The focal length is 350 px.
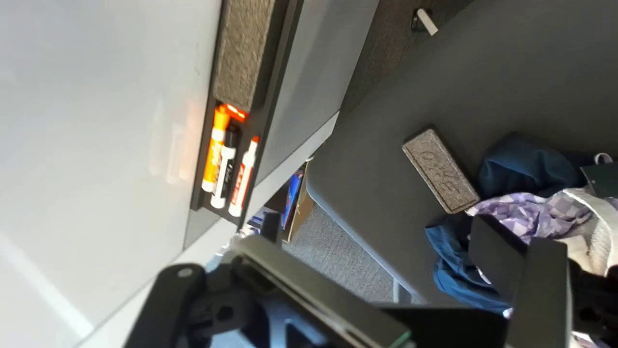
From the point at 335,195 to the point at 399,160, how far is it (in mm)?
126

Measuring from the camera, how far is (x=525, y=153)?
0.422m

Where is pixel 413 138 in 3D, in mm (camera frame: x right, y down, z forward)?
(139, -51, 483)

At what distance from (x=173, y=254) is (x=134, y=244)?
11.5 cm

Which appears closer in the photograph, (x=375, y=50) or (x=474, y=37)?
(x=474, y=37)

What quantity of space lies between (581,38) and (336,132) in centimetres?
31.4

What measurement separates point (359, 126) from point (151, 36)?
0.306 metres

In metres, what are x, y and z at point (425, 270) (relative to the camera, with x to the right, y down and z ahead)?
(0.189, 0.157, 0.585)

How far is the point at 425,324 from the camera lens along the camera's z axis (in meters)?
0.087

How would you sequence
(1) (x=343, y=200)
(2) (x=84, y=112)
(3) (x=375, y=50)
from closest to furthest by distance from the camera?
1. (2) (x=84, y=112)
2. (1) (x=343, y=200)
3. (3) (x=375, y=50)

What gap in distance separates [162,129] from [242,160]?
0.105 meters

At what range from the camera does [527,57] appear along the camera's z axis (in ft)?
1.367

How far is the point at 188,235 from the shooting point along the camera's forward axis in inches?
21.99

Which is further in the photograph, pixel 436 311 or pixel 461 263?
pixel 461 263

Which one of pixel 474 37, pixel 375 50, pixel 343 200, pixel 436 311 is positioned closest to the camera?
pixel 436 311

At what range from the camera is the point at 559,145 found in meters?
0.440

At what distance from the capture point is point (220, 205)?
0.488 m

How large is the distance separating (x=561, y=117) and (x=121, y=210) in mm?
521

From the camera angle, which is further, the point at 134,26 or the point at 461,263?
the point at 461,263

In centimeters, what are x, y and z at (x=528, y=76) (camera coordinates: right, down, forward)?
(26.0, -11.9, 42.3)

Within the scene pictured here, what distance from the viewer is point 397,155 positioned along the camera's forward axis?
0.523 metres

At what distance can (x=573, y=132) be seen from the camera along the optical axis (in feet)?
1.407

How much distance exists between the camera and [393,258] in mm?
600
